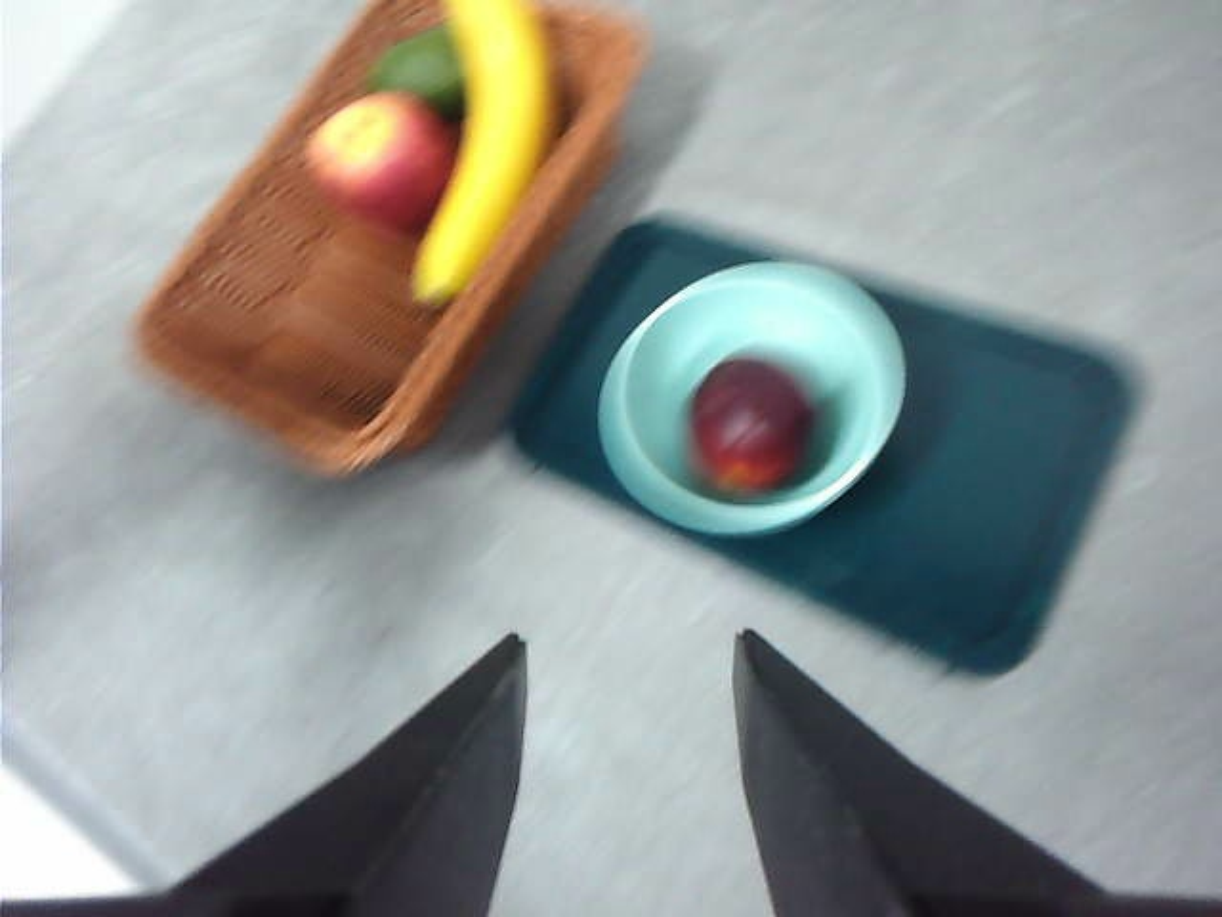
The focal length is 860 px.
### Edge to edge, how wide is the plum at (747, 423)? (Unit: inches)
2.0 in

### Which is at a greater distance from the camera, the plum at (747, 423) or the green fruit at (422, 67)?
The green fruit

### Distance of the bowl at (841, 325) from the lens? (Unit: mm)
381 mm

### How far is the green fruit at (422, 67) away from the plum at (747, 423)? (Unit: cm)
30.1 cm

